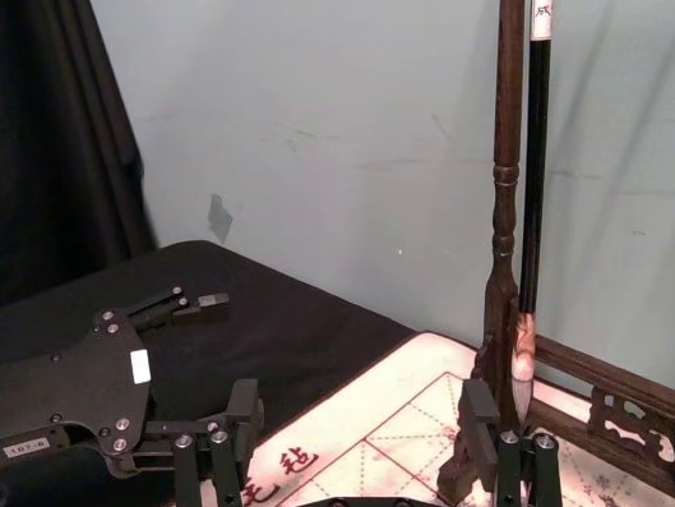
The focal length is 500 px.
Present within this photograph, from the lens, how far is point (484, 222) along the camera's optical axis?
0.404 m

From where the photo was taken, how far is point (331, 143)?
0.500 meters

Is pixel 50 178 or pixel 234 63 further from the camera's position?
pixel 50 178

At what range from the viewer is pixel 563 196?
13.68 inches

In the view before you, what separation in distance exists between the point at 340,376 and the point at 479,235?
6.65 inches

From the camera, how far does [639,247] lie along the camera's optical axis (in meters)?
0.324

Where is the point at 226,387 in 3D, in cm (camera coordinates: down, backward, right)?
(11.7, -44.3, -9.7)

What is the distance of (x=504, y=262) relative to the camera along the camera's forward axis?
27.7 cm

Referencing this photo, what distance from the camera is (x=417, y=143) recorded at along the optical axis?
16.72 inches

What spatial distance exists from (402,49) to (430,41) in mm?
28

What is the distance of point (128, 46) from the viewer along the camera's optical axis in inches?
28.78

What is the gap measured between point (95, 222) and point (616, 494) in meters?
0.820

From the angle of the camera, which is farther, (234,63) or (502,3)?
(234,63)

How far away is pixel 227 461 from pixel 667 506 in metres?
0.292

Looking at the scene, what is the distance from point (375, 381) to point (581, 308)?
6.79 inches

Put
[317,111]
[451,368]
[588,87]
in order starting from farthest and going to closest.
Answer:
[317,111], [451,368], [588,87]

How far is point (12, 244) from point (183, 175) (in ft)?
1.013

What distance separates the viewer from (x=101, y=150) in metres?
0.823

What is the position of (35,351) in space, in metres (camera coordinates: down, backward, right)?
(0.108, -0.551, -0.332)

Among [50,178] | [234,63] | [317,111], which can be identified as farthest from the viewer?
[50,178]

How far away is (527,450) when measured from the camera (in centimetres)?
13.6

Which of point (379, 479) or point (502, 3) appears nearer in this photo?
point (502, 3)

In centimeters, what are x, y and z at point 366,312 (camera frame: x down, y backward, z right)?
(6.1, -53.1, 3.1)
